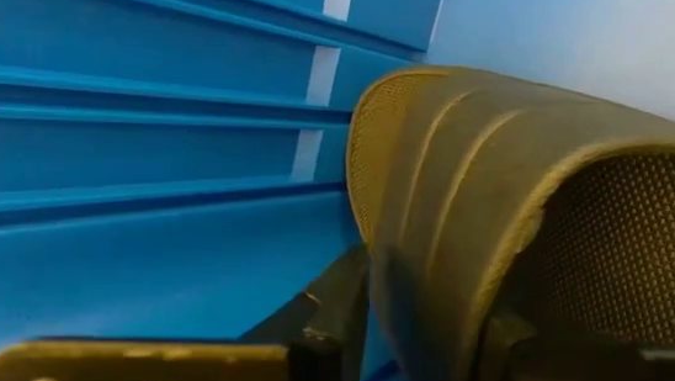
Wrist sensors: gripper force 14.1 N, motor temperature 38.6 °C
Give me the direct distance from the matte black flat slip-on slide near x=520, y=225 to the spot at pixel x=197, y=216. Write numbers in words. ten centimetres
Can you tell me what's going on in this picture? A brownish slip-on sandal with a wide, grooved strap and a textured inner surface is seen close up, tilted on its side. Behind it are bright blue ridged panels with a few pale reflections, and dark parts, probably the gripper, show along the bottom edge.
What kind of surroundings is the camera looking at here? Ridged blue plastic surfaces
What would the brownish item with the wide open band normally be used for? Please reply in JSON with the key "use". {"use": "wearing on the foot"}
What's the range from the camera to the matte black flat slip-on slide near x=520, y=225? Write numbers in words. seven centimetres
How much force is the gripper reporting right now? The gripper is reporting a force of 14.1 N.
